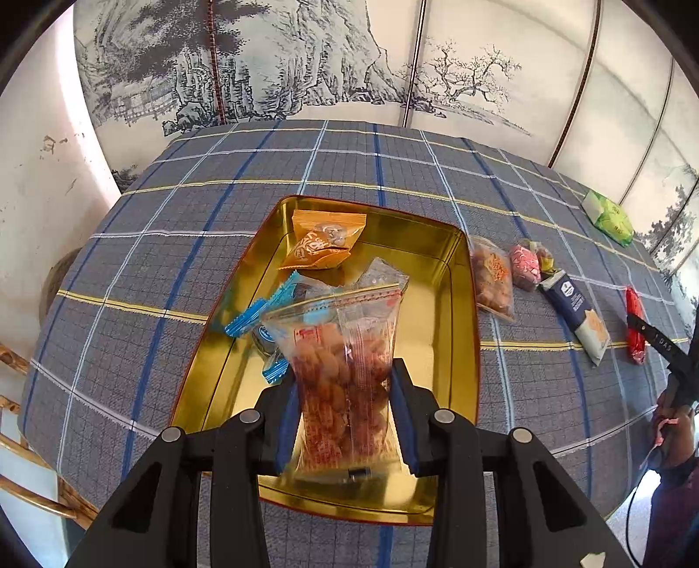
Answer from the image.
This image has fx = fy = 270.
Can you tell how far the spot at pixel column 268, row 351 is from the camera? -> 7.4 inches
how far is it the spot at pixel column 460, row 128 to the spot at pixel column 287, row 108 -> 18.5 inches
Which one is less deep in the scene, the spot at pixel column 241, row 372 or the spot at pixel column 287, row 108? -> the spot at pixel column 241, row 372
